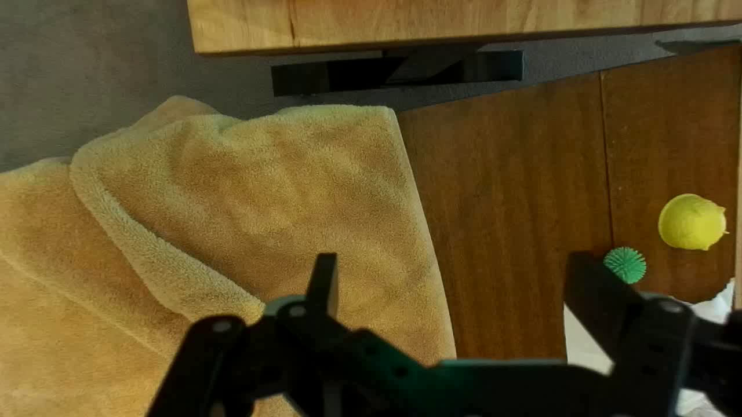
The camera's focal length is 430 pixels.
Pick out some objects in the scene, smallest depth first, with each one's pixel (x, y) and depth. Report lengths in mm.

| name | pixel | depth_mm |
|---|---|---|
| yellow towel | [180, 215] | 400 |
| light wooden table | [254, 26] | 423 |
| yellow rubber toy | [688, 221] | 436 |

